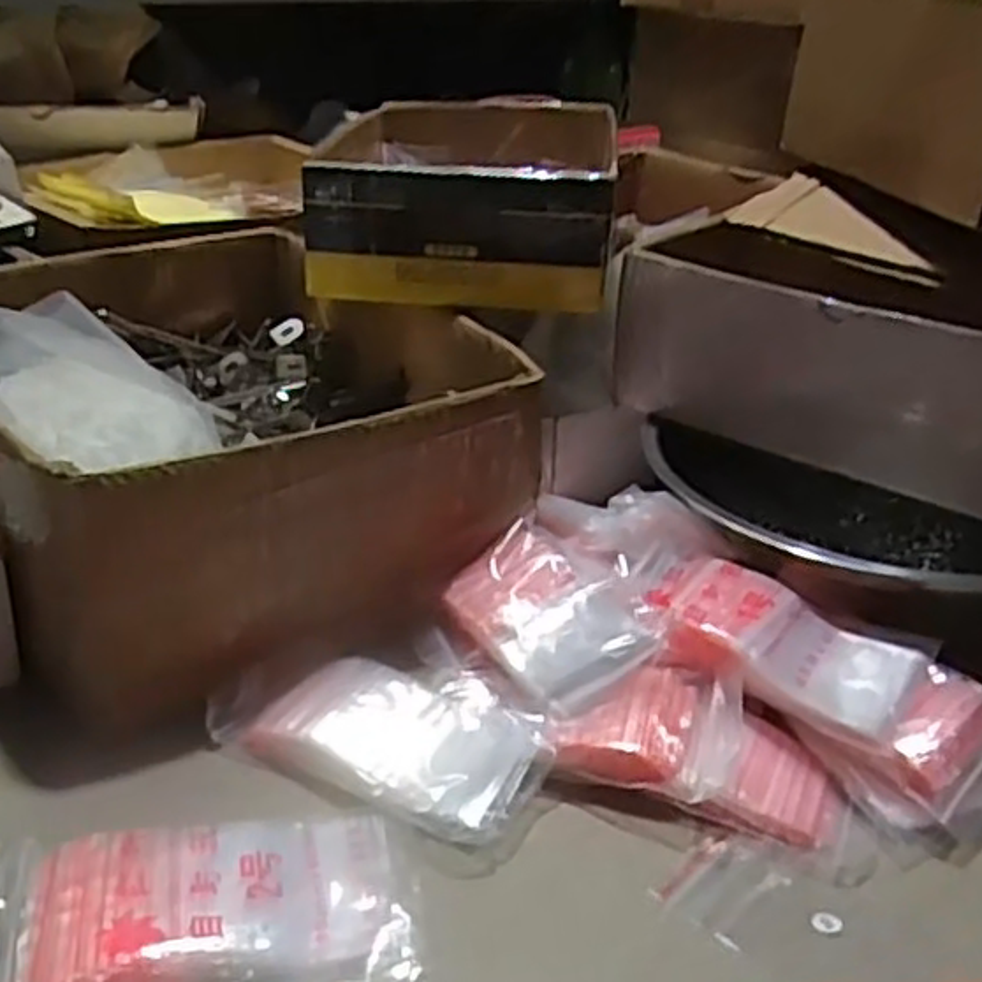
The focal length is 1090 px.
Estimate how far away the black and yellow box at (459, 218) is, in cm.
72.9
